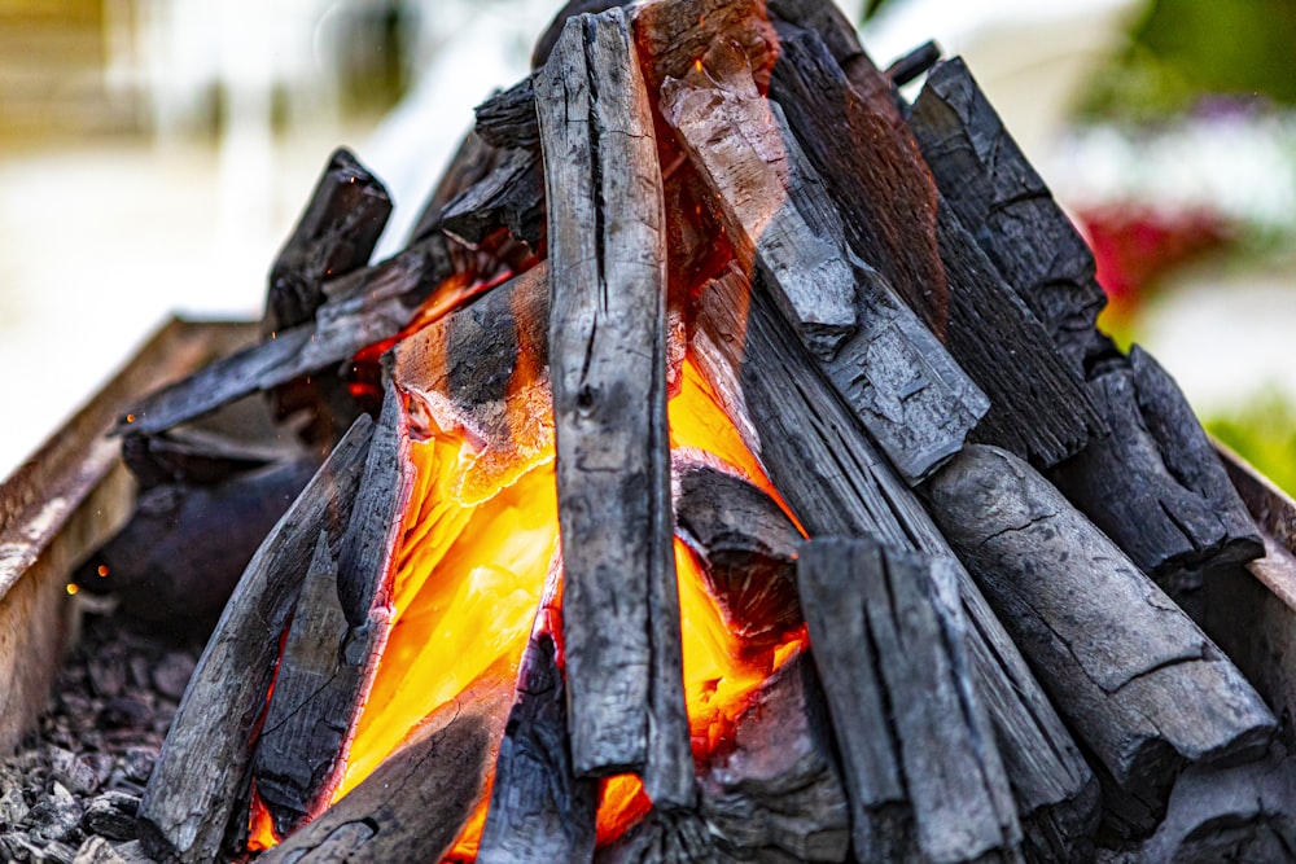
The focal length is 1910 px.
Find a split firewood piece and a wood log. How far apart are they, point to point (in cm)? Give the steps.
Split firewood piece: pixel (818, 268), depth ≈ 63.4 cm
Wood log: pixel (613, 411), depth ≈ 57.7 cm
Gap across the image ≈ 8.2 cm
Depth gap = 63.4 - 57.7 = 5.7 cm
Distance = √(gap across the image² + depth gap²) = √(8.2² + 5.7²) = 10.0 cm
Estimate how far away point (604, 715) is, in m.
0.54
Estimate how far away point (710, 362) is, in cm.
65.7
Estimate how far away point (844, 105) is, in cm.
69.9
